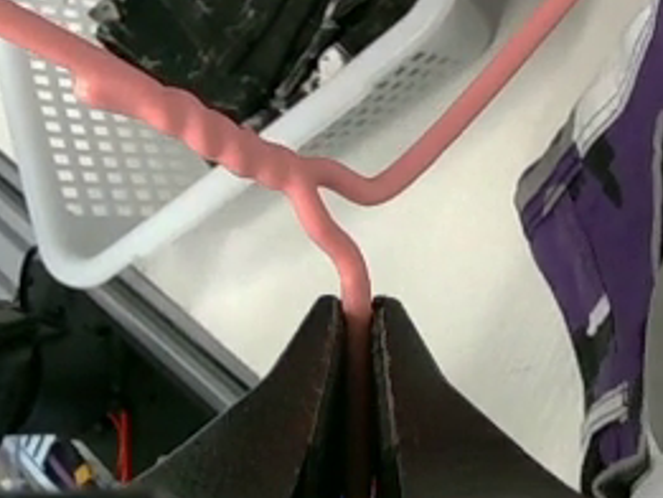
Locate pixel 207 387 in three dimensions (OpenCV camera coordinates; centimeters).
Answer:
(-6.8, 7.6, 55.7)

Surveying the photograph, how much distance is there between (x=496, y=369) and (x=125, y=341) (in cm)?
24.2

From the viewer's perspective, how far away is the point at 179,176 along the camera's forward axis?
56.3 centimetres

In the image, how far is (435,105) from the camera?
0.49 meters

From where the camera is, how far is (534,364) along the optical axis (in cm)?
44.4

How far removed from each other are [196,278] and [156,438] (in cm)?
9.3

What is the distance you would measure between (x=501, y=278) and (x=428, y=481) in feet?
1.26

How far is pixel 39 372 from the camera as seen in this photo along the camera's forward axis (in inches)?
21.35

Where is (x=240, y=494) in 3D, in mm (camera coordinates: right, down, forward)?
(-7, 19, 79)

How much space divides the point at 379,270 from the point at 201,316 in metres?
0.13

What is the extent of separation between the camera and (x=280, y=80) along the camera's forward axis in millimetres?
484

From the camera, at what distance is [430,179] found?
19.27 inches

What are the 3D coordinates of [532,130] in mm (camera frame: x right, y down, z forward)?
(94, -55, 458)

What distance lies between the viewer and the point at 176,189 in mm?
560

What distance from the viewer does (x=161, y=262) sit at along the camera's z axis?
23.76 inches

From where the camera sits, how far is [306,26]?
48.3 cm
